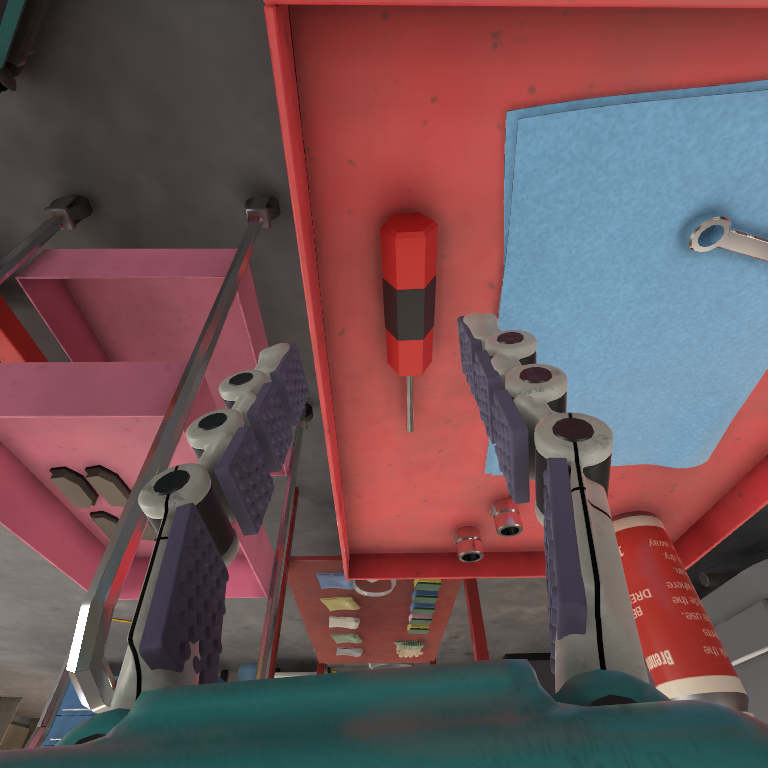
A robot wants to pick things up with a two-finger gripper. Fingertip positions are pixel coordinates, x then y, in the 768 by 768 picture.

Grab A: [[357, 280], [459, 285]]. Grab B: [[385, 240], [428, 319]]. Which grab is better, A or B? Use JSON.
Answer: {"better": "A", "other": "too_narrow"}

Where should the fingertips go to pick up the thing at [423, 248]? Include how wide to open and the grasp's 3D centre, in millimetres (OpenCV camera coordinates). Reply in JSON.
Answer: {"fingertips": [[365, 295], [452, 293]], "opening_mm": 53, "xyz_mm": [15, -54, 265]}

